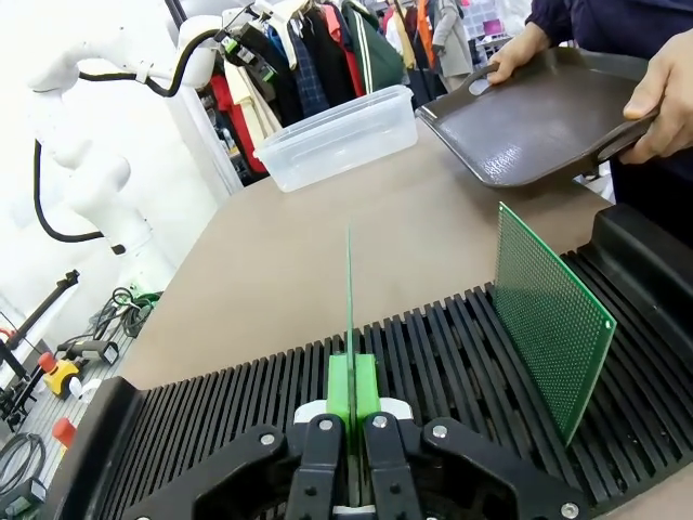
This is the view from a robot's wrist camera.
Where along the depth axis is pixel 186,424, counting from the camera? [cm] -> The depth is 26.7 cm.
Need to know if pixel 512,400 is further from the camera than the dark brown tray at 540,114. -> Nope
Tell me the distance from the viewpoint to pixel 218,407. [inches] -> 10.6 in.
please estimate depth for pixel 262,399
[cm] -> 26.1 cm, roughly.
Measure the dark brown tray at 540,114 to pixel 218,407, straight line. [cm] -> Approximately 46.0 cm.
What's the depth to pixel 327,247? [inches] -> Its depth is about 18.7 in.
